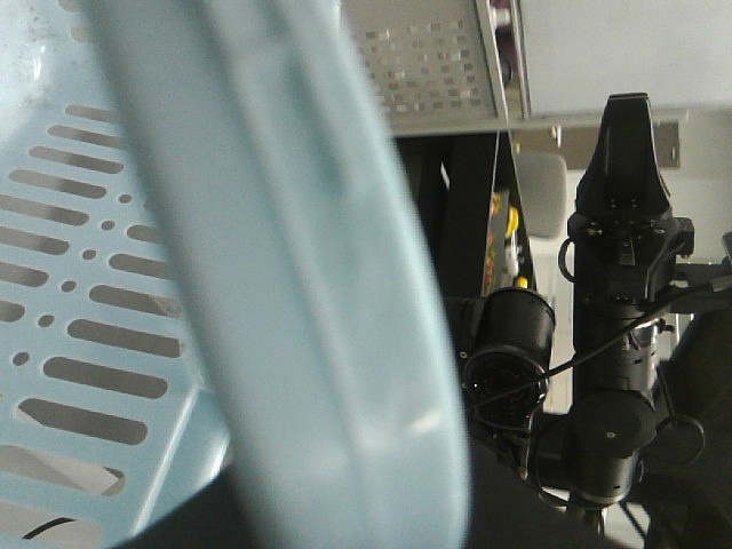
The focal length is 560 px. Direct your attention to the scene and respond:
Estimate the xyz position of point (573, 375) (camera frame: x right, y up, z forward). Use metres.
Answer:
(0.143, -0.082, 0.371)

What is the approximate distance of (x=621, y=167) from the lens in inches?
13.42

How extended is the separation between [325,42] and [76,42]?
305 mm

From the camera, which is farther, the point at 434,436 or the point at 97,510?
the point at 97,510

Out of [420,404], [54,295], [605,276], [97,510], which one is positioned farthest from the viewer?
[605,276]

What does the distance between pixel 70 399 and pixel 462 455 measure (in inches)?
7.69

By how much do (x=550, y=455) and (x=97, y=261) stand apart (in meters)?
0.32

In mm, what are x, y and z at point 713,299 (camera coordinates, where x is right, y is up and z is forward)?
(219, -30, 348)

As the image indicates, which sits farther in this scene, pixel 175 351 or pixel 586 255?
pixel 586 255

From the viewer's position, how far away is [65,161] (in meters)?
0.29

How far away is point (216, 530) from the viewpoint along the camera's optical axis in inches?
2.53

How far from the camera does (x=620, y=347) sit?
348 millimetres

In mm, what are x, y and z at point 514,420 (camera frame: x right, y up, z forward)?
(115, -123, 410)

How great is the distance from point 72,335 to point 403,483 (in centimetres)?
20.9

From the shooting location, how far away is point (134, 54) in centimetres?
6.0

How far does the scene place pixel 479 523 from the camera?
0.219 ft

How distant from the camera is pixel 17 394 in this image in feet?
0.70

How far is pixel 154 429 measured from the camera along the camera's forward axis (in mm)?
213

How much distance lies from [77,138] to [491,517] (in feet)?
0.98

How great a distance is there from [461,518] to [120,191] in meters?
0.26

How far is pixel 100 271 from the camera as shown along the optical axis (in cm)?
25.4

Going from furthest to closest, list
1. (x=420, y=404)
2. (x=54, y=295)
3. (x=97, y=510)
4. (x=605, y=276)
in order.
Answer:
(x=605, y=276) > (x=54, y=295) > (x=97, y=510) > (x=420, y=404)

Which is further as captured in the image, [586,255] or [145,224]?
[586,255]
